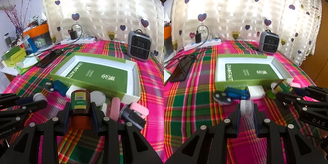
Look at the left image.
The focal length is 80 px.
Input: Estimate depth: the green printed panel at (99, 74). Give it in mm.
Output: 235
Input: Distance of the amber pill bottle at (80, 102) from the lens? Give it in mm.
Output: 99
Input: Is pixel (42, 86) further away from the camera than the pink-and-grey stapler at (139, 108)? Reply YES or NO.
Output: YES.
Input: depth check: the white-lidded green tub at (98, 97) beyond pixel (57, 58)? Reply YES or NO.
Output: NO.
